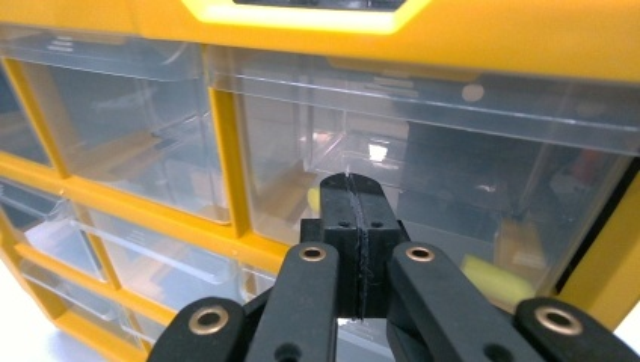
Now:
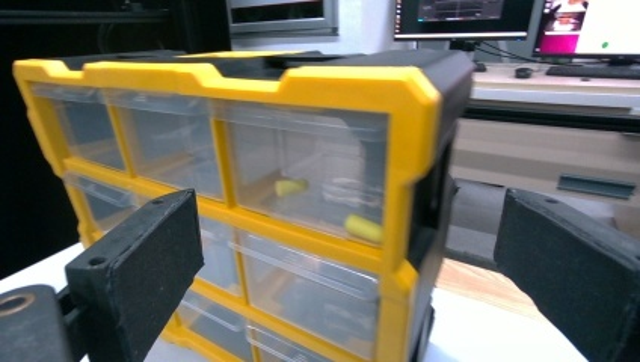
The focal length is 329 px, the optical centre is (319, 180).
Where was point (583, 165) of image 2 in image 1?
hidden
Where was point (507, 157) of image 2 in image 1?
hidden
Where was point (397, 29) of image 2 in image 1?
out of view
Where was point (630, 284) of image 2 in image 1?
on the gripper
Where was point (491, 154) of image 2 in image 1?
hidden
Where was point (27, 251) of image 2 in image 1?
out of view
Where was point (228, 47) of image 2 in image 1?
out of view
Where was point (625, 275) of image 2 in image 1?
on the gripper
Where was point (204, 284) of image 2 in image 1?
hidden
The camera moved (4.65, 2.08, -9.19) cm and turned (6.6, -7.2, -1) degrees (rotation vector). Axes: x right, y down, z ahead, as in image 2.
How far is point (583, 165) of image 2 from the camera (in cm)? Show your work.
In image 1: hidden, so can't triangulate
Estimated depth ≈ 116.4 cm
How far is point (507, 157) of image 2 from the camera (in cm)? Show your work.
In image 1: hidden, so can't triangulate
Estimated depth ≈ 128.3 cm
